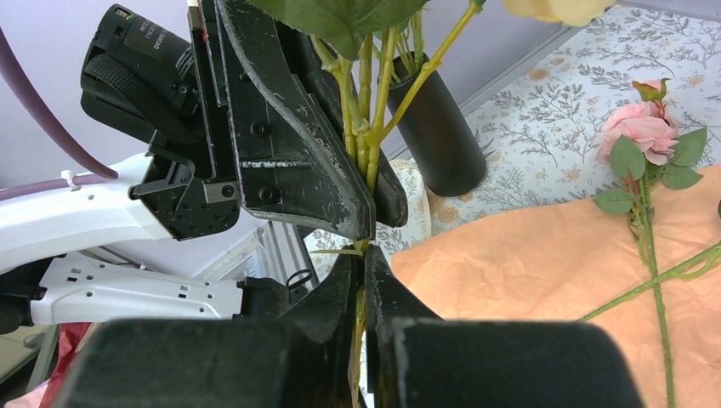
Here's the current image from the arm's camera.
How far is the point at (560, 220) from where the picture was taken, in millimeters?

453 mm

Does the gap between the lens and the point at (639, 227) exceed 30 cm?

yes

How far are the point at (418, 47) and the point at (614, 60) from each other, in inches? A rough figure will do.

14 in

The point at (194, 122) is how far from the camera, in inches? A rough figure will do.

10 in

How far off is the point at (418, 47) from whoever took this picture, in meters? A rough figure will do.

0.43 m

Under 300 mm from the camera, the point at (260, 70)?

yes

